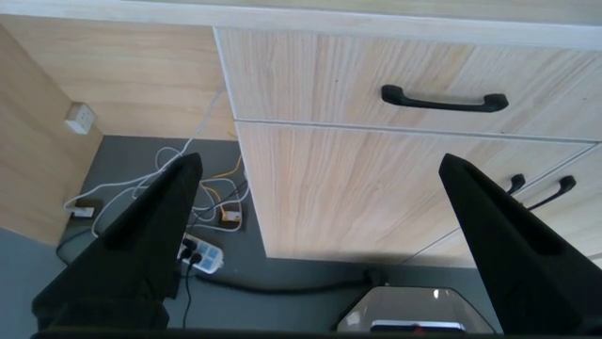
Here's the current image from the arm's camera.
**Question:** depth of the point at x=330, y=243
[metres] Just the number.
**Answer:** 0.825

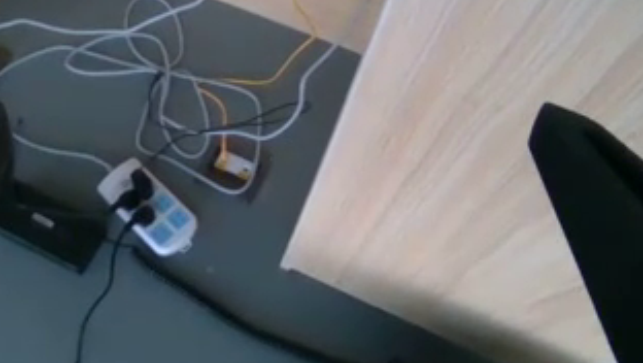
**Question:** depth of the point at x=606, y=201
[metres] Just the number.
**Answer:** 0.115

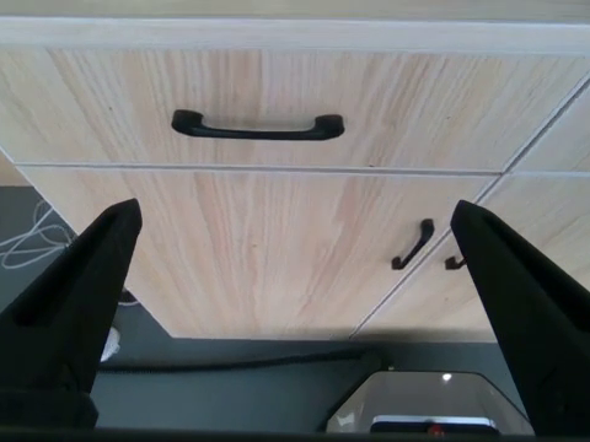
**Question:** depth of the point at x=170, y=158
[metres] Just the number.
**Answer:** 0.355

